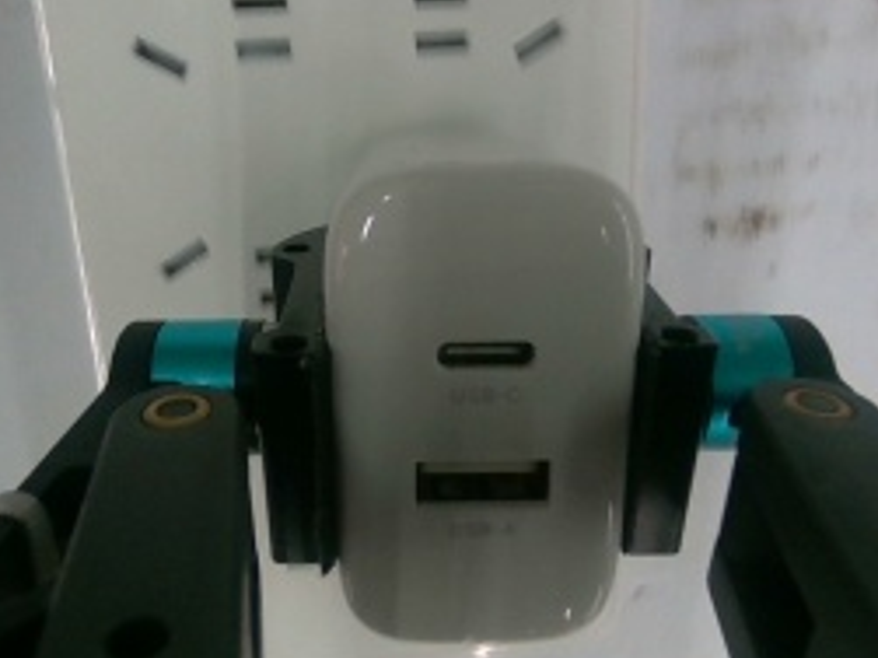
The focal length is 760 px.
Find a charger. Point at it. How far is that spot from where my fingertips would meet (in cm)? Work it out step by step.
Where the fingertips would meet: pixel (450, 376), depth ≈ 11.2 cm
Charger: pixel (480, 253), depth ≈ 7.7 cm
Forward = object depth - fingertip depth = 7.7 - 11.2 = -3.5 cm
Right of the fingertips ≈ 0.0 cm
Down from the fingertips ≈ -1.4 cm
Distance = √(forward² + right² + down²) = √((-3.5)² + 0.0² + (-1.4)²) = 3.8 cm
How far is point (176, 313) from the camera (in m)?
0.12
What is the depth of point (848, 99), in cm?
14.7
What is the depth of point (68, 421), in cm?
14.8
